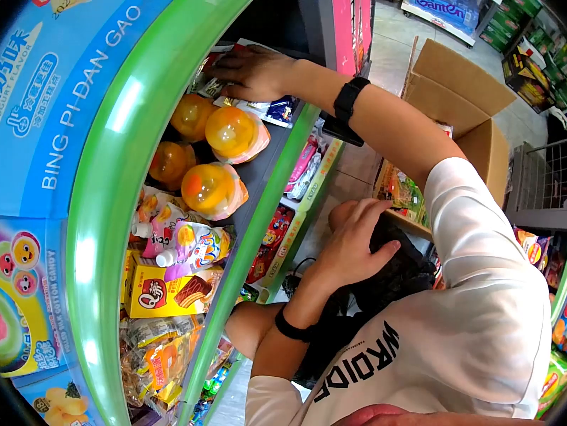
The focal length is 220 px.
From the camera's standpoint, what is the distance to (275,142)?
0.358 metres

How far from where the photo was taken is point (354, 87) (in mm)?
226

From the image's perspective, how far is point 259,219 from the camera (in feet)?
1.233

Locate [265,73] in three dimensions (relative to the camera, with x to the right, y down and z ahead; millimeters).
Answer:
(-30, -219, 292)

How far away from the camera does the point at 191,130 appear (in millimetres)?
315

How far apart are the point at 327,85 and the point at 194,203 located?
24.2 cm

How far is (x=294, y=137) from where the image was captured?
14.33 inches

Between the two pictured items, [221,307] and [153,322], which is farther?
[221,307]

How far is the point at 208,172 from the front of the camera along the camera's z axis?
0.953ft

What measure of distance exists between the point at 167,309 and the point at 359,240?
0.317m

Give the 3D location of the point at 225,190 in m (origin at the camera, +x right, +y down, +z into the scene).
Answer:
(-0.082, -0.031, 0.299)

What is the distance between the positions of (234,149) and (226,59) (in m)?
0.201

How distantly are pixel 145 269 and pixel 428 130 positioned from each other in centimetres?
39.4

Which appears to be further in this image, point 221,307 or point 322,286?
point 221,307

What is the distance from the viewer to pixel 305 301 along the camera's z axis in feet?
1.000

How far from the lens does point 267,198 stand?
0.373 m

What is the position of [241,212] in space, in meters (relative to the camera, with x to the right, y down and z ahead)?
(-0.072, -0.002, 0.373)

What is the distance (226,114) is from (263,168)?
0.117 metres

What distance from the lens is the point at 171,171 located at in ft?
1.051

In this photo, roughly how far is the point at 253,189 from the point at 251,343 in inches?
11.44
